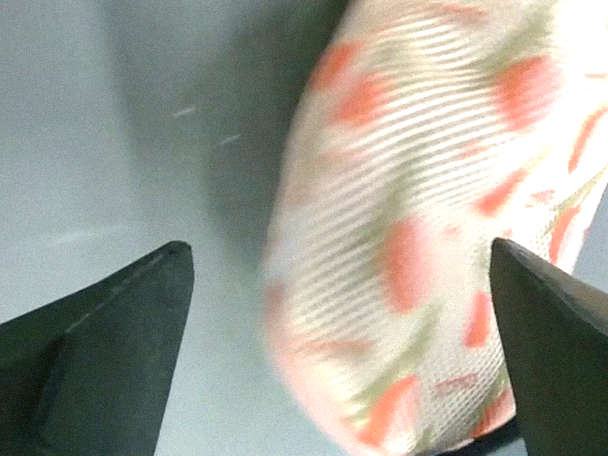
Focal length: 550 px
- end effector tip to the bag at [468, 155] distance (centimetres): 5.6
